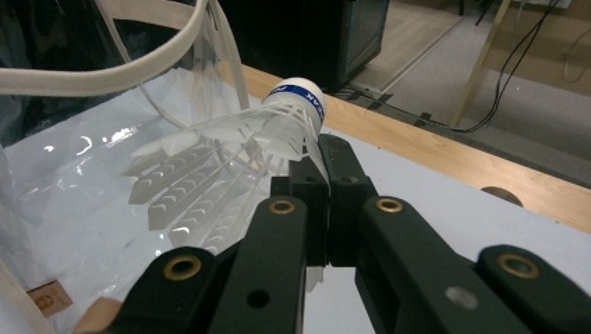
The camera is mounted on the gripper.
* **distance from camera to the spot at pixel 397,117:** 1.63 metres.
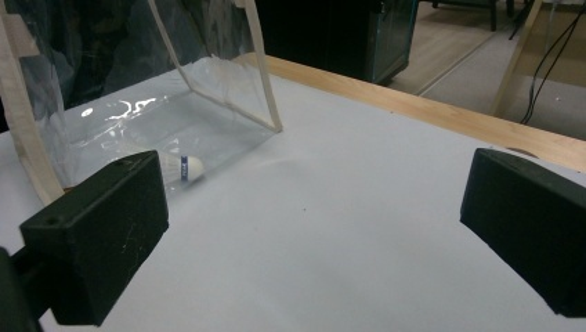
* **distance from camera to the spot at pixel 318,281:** 0.23 metres.
